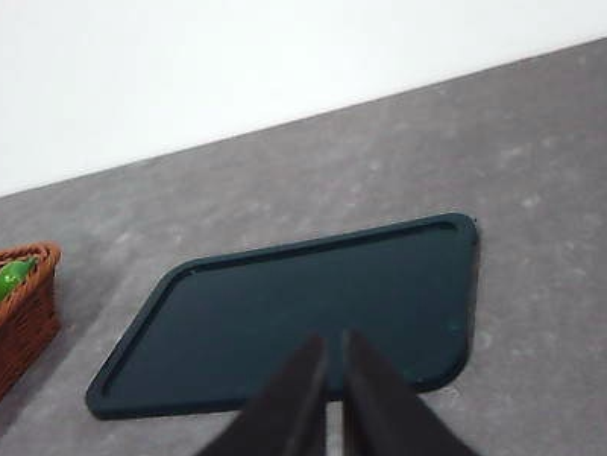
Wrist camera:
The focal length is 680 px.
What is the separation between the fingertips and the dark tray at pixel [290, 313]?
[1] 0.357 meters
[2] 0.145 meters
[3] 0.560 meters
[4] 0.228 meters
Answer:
[1] 0.357 meters
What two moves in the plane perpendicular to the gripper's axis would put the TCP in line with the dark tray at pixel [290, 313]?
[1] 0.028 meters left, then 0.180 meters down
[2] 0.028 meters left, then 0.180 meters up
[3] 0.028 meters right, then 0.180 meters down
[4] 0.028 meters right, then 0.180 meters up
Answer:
[1] 0.028 meters left, then 0.180 meters down
